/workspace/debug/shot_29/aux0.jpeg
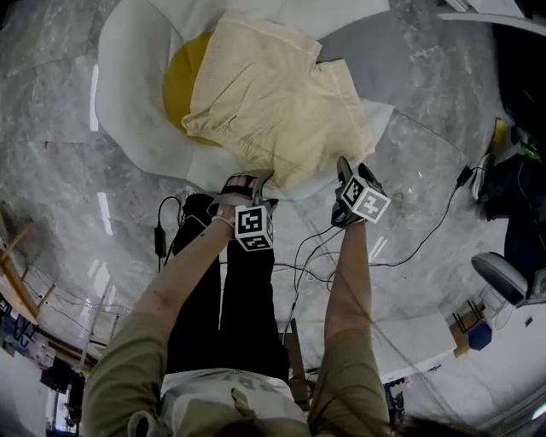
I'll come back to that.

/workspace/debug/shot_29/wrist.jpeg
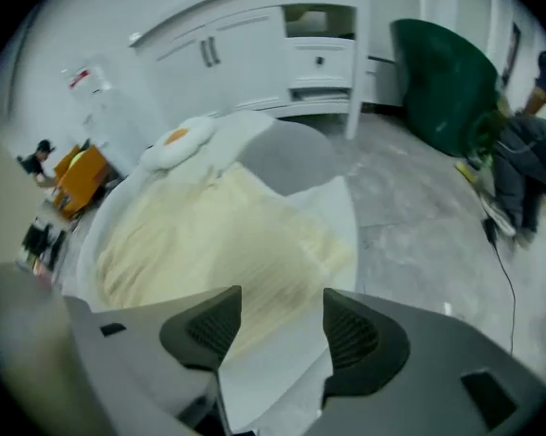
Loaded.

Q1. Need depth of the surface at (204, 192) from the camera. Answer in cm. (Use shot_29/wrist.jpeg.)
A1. I'd estimate 29 cm.

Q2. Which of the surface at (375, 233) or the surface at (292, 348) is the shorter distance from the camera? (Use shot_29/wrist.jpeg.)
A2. That's the surface at (292, 348).

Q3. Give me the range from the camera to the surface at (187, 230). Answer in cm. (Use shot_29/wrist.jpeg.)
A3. Somewhere near 22 cm.

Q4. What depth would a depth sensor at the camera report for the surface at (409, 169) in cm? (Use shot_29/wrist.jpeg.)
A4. About 50 cm.

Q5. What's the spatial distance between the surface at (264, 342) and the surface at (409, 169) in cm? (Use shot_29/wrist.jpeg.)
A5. I get 85 cm.

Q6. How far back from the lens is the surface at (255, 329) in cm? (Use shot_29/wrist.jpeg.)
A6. The depth is 13 cm.

